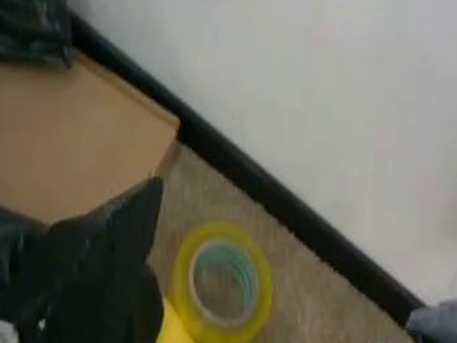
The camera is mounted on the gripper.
For the tape roll at x=219, y=245, the width is 118mm.
Along the camera's viewing axis, the tape roll at x=219, y=245 is 521mm out.
